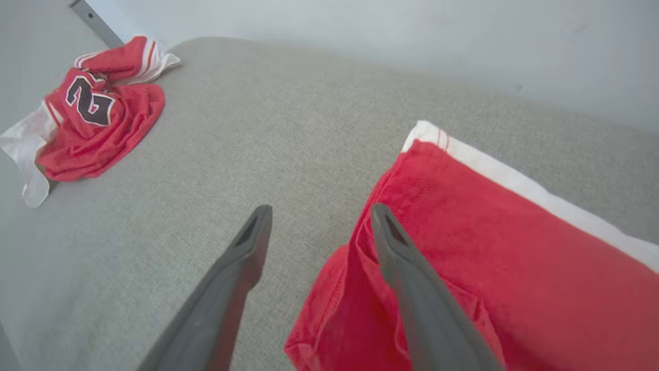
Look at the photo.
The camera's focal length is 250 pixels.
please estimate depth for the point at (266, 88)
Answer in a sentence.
I'd estimate 11.6 inches.
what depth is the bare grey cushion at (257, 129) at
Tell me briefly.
About 10.3 inches.
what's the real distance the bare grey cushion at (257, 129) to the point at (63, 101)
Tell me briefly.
Estimated: 11.0 inches.
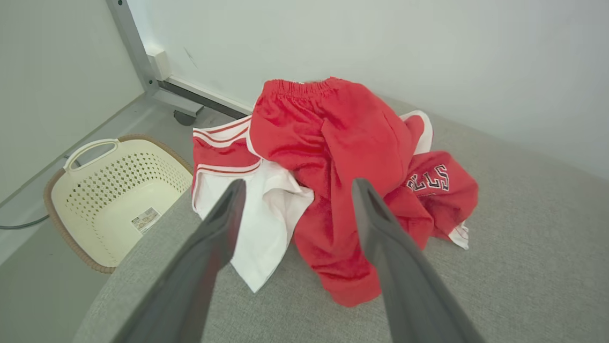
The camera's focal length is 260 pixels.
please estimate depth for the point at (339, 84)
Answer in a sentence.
I'd estimate 10.1 inches.
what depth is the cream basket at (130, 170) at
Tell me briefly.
About 24.5 inches.
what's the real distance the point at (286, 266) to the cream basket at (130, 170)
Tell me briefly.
Estimated: 22.6 inches.
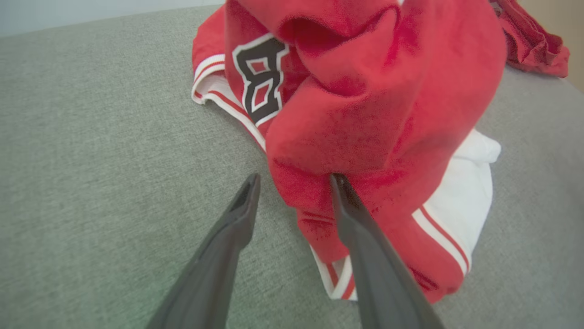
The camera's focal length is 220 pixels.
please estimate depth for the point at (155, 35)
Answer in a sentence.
I'd estimate 7.7 inches.
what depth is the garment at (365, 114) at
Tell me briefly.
About 3.0 inches.
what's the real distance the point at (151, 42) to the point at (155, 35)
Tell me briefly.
Estimated: 0.6 inches.
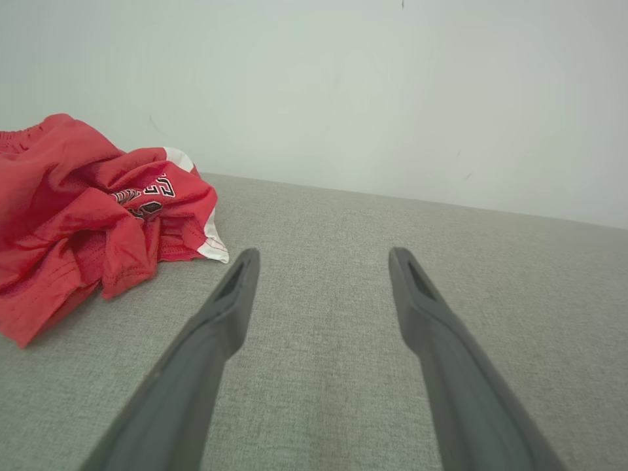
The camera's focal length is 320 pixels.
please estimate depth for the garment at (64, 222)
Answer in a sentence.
I'd estimate 8.4 inches.
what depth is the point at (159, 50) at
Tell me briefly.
About 20.8 inches.
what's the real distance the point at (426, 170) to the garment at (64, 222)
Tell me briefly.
Estimated: 21.5 inches.
